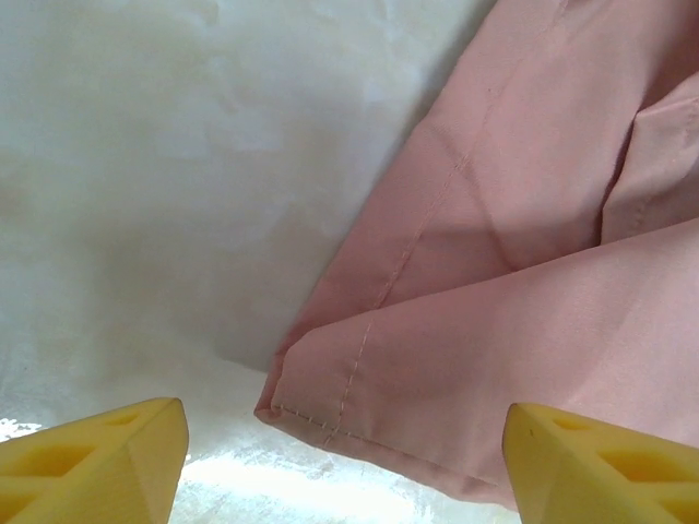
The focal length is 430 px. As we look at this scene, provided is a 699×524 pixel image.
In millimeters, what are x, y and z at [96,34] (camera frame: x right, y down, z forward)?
(-58, -55, 101)

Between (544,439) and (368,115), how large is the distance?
93 mm

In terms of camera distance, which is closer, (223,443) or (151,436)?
(151,436)

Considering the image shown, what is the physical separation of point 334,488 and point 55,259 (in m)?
0.098

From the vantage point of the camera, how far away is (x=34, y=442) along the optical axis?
0.071 m

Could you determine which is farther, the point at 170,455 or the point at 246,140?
the point at 246,140

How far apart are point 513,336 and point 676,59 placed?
128 millimetres

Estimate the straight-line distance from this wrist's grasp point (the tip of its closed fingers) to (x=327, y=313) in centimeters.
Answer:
3.5

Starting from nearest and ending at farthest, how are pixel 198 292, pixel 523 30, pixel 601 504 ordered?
pixel 601 504 < pixel 198 292 < pixel 523 30

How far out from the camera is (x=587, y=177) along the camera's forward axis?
0.149m

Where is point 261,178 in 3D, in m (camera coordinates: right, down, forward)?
(-0.022, -0.023, 0.115)

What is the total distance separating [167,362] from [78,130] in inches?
2.38

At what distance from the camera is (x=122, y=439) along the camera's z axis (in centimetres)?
7.2

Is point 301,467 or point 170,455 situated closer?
point 170,455

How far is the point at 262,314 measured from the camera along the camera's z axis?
11.7 centimetres

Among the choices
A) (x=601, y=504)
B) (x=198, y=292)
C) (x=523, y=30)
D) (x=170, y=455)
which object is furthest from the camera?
(x=523, y=30)

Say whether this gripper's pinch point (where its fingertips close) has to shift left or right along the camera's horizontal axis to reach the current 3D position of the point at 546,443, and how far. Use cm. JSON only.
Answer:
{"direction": "right", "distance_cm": 3.6}

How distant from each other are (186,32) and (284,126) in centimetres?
3.3

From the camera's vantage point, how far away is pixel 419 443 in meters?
0.116

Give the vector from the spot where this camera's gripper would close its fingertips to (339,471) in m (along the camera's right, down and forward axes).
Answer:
(-0.002, 0.027, 0.033)

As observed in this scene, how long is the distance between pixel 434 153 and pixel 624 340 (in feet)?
0.264

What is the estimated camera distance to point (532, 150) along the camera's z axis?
0.142 metres

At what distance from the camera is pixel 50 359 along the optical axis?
101mm

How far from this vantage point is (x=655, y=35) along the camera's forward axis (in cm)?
15.6

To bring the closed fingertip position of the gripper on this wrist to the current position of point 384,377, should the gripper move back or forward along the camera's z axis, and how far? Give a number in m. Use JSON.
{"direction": "forward", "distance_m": 0.021}

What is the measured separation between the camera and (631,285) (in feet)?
0.426

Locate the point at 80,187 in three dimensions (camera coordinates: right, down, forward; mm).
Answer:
(-62, -19, 101)
